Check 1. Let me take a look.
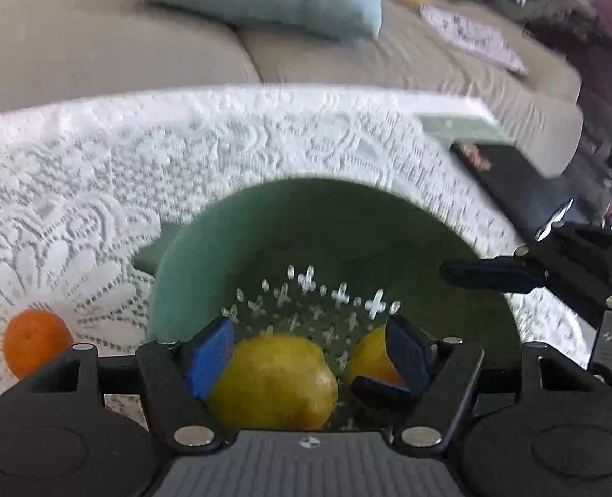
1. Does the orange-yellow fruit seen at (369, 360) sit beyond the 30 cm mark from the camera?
no
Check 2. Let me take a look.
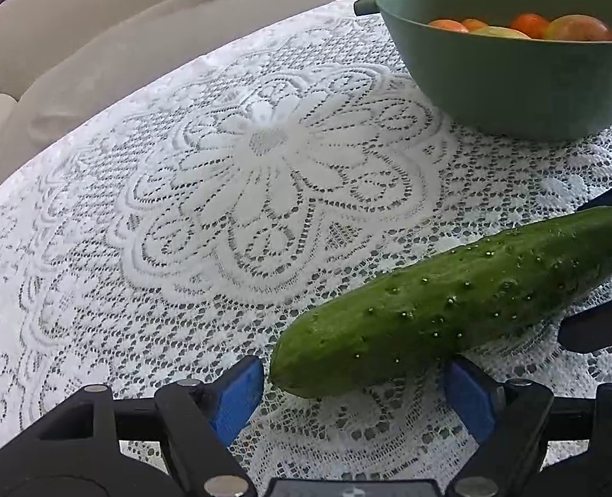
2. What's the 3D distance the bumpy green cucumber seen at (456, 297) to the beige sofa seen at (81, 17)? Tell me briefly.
Around 123.7 cm, point to point.
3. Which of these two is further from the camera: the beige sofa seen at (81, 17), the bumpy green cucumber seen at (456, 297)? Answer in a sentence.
The beige sofa is further.
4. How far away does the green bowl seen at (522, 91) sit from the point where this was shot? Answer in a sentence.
I'd estimate 18.2 cm.
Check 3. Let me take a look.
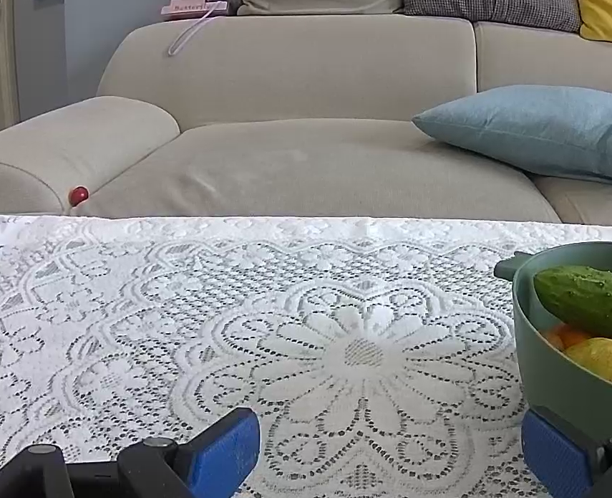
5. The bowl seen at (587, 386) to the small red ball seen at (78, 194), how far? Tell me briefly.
About 80.1 cm.
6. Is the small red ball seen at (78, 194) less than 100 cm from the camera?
yes
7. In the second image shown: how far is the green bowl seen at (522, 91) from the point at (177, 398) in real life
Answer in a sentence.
They're about 19.9 cm apart.
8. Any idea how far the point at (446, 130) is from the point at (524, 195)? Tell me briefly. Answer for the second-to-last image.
Best guess: 7.6 cm.
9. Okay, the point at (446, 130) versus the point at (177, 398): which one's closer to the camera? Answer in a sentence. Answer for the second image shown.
The closer one is the point at (177, 398).
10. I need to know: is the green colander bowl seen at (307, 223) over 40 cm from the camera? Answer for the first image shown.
no
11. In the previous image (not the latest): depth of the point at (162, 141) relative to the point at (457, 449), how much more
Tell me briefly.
About 22.5 cm.
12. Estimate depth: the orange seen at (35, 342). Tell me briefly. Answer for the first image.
Around 17.3 cm.
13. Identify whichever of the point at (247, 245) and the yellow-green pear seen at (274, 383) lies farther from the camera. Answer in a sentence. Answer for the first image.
I'd go with the point at (247, 245).
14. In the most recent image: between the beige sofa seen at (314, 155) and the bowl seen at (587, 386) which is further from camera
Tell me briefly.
The beige sofa.
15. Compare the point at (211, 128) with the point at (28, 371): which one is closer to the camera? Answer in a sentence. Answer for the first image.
The point at (28, 371) is closer.
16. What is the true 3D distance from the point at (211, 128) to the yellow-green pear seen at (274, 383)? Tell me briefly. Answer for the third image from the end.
Roughly 29.4 cm.
